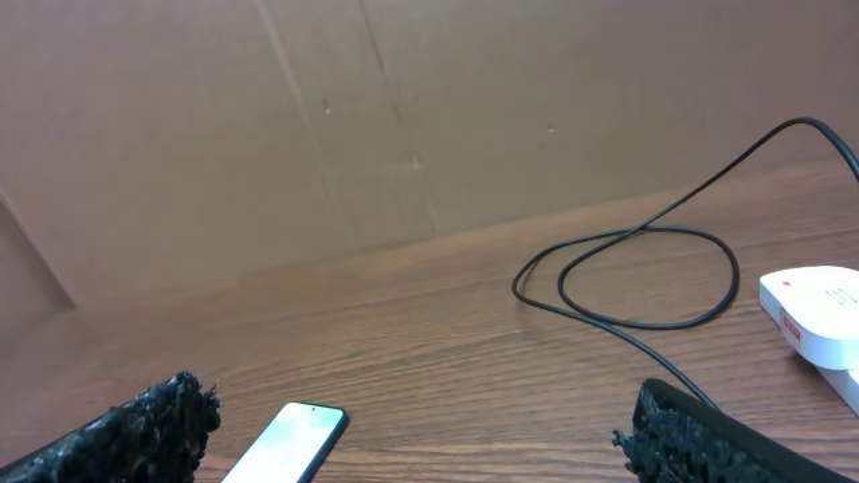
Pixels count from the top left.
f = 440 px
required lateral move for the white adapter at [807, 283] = right
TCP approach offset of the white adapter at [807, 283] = 0.20 meters
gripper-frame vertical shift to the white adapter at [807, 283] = down by 0.09 meters
